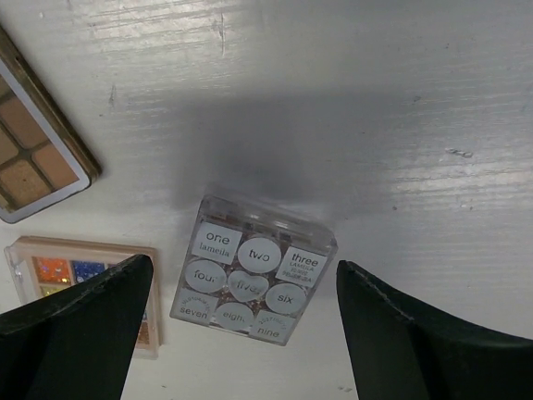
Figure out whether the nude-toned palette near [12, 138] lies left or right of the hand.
Left.
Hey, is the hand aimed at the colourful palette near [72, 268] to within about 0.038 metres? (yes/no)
No.
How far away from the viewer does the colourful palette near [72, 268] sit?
About 0.184 metres.
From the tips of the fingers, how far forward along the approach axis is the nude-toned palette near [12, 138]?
About 0.039 metres.
